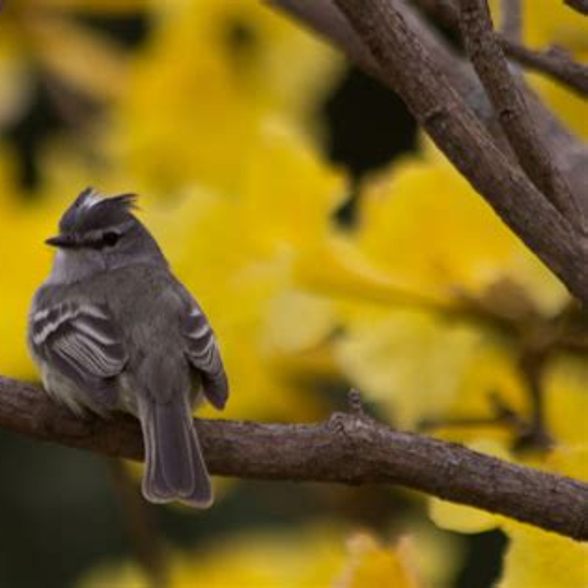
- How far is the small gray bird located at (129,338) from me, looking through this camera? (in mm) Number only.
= 978
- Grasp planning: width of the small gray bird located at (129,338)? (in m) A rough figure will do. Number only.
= 0.06
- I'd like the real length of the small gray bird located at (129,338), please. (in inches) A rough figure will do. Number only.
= 4
